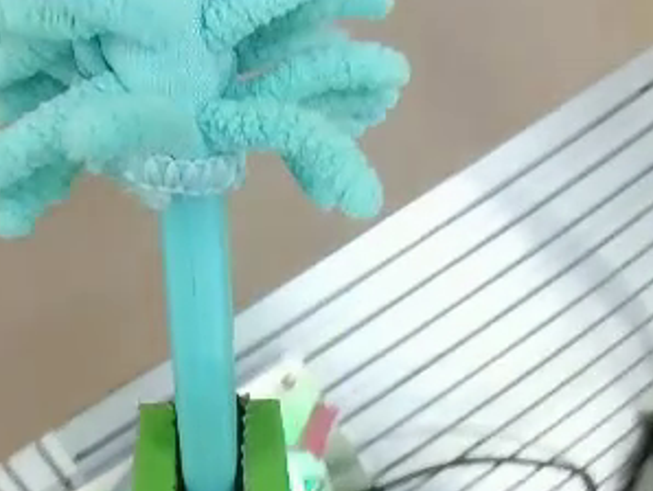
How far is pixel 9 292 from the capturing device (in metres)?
0.370

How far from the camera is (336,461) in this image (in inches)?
23.23

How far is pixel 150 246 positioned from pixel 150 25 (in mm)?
298

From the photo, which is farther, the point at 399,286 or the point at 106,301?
the point at 399,286

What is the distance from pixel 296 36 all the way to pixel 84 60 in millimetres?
30

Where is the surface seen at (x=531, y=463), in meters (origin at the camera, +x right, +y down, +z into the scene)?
(0.179, 0.184, 0.654)

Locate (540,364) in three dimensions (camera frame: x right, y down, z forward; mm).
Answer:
(177, 96, 636)

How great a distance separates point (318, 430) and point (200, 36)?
1.661ft

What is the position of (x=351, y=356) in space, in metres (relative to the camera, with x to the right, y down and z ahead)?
(0.020, 0.081, 0.587)

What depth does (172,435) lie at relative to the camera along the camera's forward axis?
5.22 inches

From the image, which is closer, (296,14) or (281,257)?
(296,14)

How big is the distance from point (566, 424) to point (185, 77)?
626 millimetres

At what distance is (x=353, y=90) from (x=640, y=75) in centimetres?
56.2

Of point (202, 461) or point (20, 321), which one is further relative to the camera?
point (20, 321)

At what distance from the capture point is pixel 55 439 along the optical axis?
0.538 m

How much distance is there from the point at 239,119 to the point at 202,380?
0.041m

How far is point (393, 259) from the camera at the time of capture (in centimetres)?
58.0

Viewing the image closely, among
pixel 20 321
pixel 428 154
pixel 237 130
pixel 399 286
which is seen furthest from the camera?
pixel 399 286

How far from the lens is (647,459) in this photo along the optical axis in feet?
2.209

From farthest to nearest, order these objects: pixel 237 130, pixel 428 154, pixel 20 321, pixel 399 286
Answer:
pixel 399 286 > pixel 428 154 > pixel 20 321 > pixel 237 130

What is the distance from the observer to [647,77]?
61.0cm

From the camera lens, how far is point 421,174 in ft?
1.374

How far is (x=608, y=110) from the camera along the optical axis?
0.605 metres
